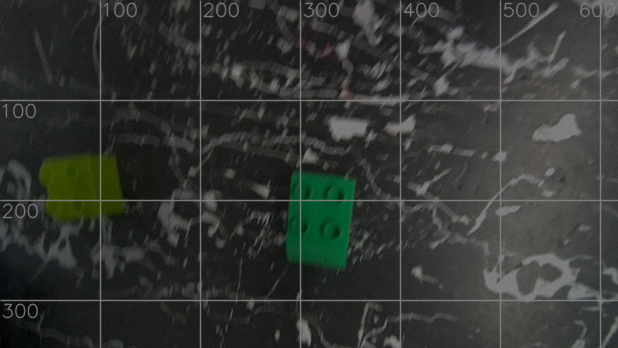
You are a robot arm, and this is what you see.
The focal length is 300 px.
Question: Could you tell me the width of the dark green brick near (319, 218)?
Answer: The real-world width of the dark green brick near (319, 218) is close to 3.1 cm.

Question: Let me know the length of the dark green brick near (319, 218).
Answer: In the real world, the longest dimension of the dark green brick near (319, 218) is about 4.5 cm.

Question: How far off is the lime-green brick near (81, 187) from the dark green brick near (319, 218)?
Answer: The real-world distance between the dark green brick near (319, 218) and the lime-green brick near (81, 187) is approximately 13.4 cm.

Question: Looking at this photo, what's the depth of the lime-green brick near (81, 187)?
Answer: The estimated depth of the lime-green brick near (81, 187) from the camera is 16.7 cm.

